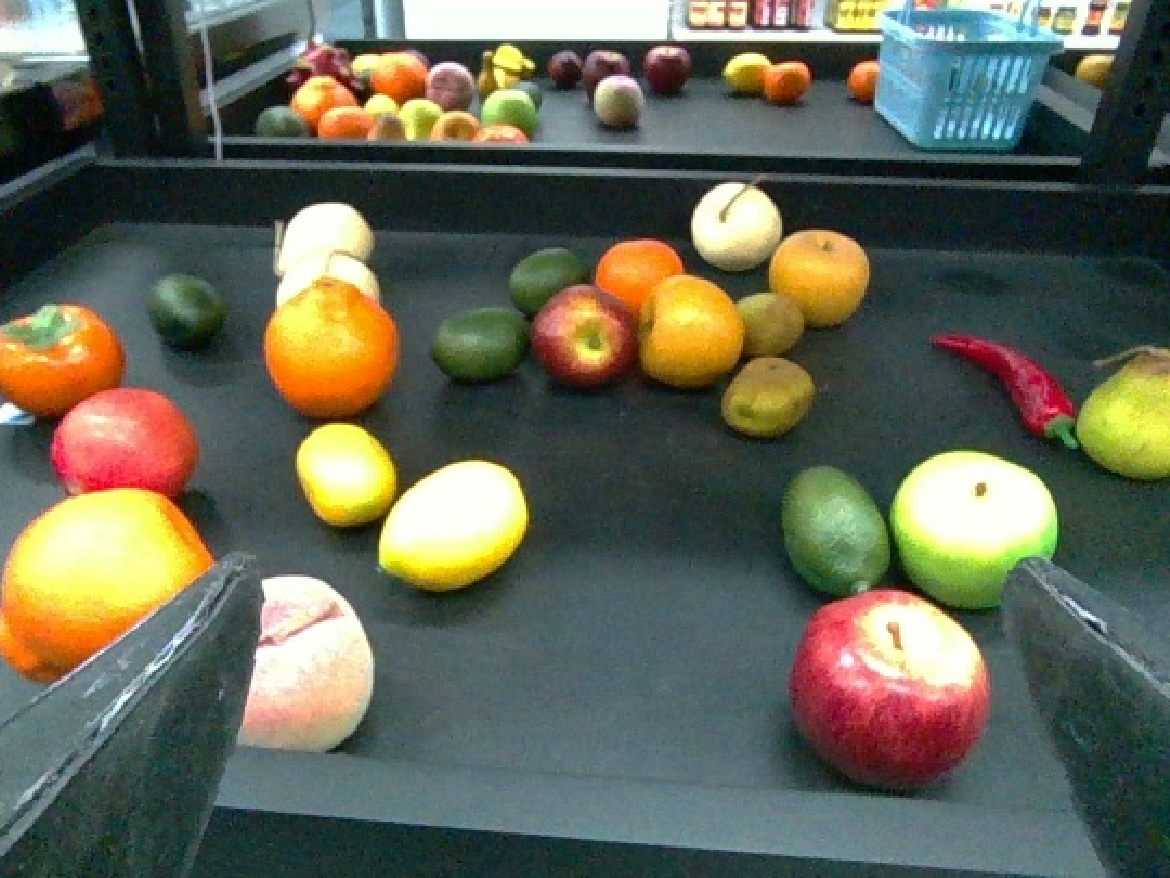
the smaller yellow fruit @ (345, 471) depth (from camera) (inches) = 21
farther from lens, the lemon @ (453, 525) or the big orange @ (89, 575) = lemon
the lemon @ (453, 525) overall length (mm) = 95
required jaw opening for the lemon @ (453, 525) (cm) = 7
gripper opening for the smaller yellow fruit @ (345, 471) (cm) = 6
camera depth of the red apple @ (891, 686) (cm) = 36
